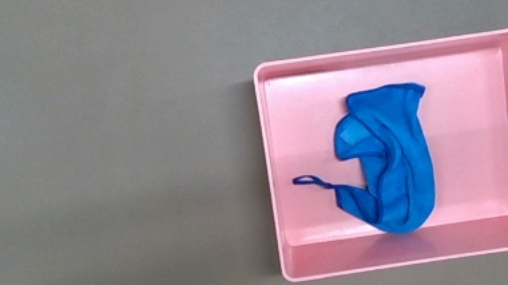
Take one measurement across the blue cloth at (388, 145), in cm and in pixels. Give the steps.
Actual size ≈ 18.0 cm
Edges: (352, 214), (421, 86)
Size in pixels = √((421 - 352)² + (214 - 86)²) = 145 px
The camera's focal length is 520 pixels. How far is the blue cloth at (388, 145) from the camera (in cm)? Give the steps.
Depth = focal length · actual size / size in pixels = 520 · 18.0 / 145 = 64.6 cm
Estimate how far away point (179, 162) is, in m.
0.66
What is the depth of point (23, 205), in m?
0.66
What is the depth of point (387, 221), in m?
0.64
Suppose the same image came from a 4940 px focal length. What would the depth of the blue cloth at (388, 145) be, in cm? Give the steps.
Depth = focal length · actual size / size in pixels = 4940 · 18.0 / 145 = 613.2 cm
